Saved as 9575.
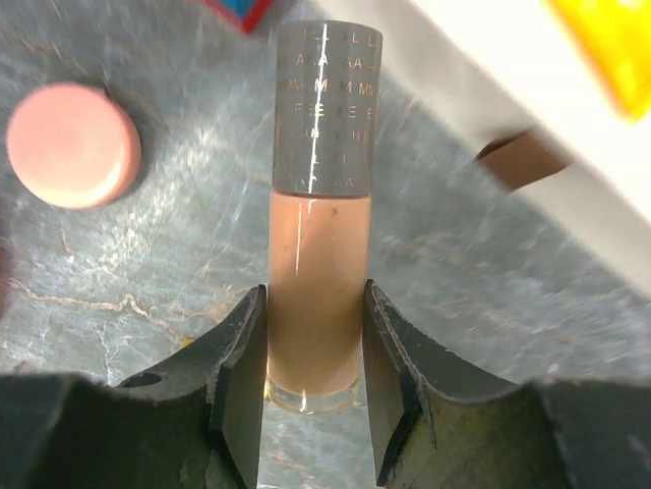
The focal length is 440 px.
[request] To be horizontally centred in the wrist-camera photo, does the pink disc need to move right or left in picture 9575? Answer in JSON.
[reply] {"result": "right"}
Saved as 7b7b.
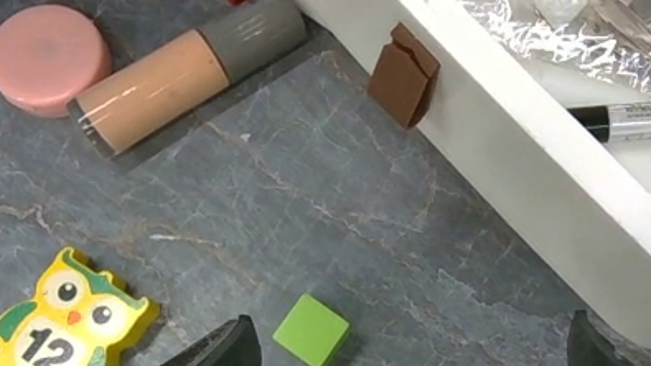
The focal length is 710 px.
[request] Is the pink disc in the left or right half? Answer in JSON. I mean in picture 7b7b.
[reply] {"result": "left"}
